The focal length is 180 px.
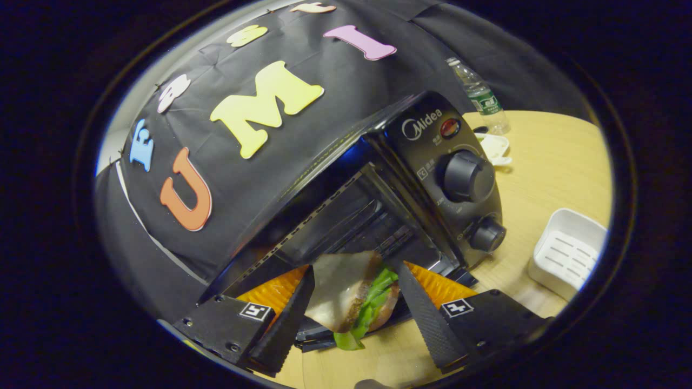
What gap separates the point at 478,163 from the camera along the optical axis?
0.08 meters

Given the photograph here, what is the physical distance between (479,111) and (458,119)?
31.4cm

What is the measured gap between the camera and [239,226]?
542mm

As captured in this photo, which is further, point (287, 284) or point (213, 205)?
point (213, 205)

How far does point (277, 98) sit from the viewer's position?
41.6cm

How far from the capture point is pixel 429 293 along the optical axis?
88mm

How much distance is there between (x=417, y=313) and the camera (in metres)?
0.08

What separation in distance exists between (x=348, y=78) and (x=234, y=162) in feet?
1.54

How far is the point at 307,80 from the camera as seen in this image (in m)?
0.40

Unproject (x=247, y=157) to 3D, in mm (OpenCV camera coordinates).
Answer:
(-313, -143, 465)

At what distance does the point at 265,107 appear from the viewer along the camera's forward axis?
415mm

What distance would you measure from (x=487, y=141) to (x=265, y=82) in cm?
63.8

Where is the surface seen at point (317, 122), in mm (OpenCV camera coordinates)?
(-87, -244, 450)

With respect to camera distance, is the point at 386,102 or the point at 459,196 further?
the point at 386,102

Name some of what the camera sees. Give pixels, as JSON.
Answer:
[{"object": "black electric oven", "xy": [378, 178]}]

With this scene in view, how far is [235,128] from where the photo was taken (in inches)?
16.71

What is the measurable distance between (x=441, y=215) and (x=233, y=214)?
2.087 ft

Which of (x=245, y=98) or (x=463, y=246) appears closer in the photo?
(x=463, y=246)
